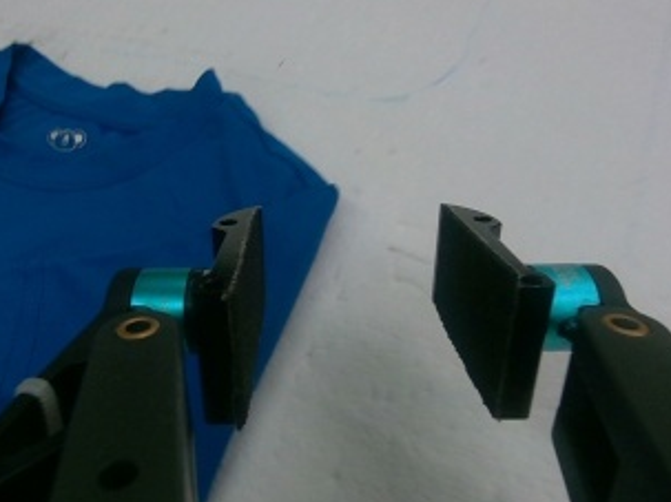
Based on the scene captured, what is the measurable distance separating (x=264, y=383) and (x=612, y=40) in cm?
18.9

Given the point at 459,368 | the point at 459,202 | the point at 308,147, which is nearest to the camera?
the point at 459,368

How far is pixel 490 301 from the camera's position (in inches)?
3.37

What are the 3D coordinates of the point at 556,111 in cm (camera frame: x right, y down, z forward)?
(8.1, -5.1, 18.1)

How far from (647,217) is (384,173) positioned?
8.3 centimetres

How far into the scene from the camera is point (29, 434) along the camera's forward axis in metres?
0.060

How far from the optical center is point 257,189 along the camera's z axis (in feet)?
0.544

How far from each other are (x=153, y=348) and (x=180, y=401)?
0.012m

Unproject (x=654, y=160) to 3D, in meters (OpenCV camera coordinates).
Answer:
(0.104, -0.030, 0.164)

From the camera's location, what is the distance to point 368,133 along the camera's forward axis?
186 millimetres

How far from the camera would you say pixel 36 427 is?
62 millimetres

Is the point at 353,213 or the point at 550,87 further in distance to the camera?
the point at 550,87

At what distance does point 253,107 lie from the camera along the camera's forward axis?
0.203m

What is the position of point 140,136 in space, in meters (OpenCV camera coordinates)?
(-0.081, -0.048, 0.193)

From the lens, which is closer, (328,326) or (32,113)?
(328,326)

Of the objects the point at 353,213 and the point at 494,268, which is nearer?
the point at 494,268

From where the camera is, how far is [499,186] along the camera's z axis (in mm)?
166

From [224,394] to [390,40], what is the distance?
185 mm

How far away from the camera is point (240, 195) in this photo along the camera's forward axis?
166 mm

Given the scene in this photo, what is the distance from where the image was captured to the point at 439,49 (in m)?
0.209

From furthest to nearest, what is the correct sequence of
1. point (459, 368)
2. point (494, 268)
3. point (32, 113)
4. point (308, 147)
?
point (32, 113)
point (308, 147)
point (459, 368)
point (494, 268)

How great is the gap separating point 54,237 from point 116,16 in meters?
0.156

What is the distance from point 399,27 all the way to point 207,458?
0.195m
